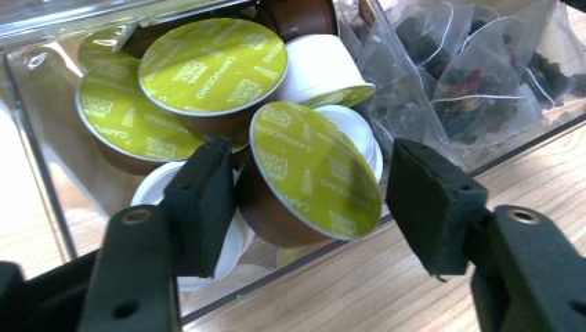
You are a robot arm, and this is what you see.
**How far from the camera would you say the surface at x=369, y=282 is? Measure in inches. Leave out the unit.**
6.4

**Is the surface at x=0, y=204 nearer the camera than the surface at x=494, y=98 is?**
No.

**What distance separates the surface at x=126, y=246 from the camera? Measure in inches. Leave out the unit.**
2.1

**Compared with the surface at x=268, y=85, is the surface at x=342, y=210 closer to the camera?**
Yes.

**In this image, is the surface at x=120, y=255 over 3 inches away from the camera?**
No.

**Determine the distance from the surface at x=342, y=210 to the surface at x=494, y=98. Measure in inches. Leave out the unit.**
4.3

**How far off is the surface at x=126, y=246 from the surface at x=268, y=85? Measure in inches. Leave out the unit.**
2.6

